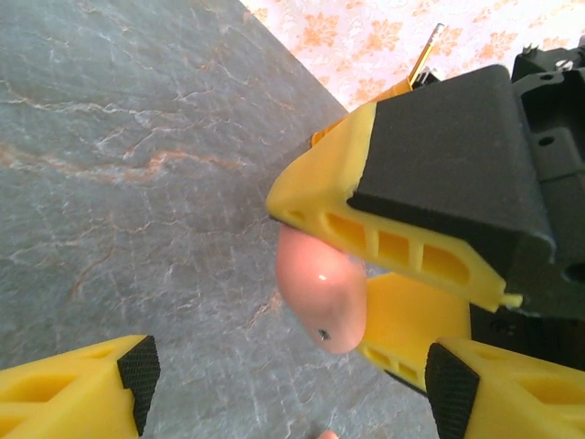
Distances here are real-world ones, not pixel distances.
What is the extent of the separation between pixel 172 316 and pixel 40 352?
0.184 feet

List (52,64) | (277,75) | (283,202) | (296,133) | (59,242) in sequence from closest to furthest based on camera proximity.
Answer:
(283,202)
(59,242)
(52,64)
(296,133)
(277,75)

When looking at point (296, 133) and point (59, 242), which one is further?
point (296, 133)

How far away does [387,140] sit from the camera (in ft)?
0.264

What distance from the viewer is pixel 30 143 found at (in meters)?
0.150

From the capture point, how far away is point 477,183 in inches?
2.54

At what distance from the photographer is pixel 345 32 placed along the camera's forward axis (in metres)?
0.493

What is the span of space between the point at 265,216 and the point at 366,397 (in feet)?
0.527

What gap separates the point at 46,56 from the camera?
173 millimetres

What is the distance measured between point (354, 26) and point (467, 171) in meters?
0.495

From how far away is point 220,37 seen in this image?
12.83 inches

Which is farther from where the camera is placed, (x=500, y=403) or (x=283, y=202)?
(x=283, y=202)

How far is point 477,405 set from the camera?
2.71 inches

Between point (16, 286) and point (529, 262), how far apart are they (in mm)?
153

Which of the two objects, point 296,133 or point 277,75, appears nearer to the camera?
point 296,133

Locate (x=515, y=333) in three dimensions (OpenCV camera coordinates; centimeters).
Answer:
(7.6, 3.8, 12.0)

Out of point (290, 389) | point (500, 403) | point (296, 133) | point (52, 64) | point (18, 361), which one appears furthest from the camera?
point (296, 133)

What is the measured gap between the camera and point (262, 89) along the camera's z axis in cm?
35.3

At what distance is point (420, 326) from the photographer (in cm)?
14.0

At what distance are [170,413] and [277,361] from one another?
0.077 m

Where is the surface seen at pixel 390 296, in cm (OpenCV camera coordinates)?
(4.4, 3.2, 15.2)

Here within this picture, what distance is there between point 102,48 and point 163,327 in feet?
0.528

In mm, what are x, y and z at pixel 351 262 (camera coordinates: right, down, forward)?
(19, 12, 106)
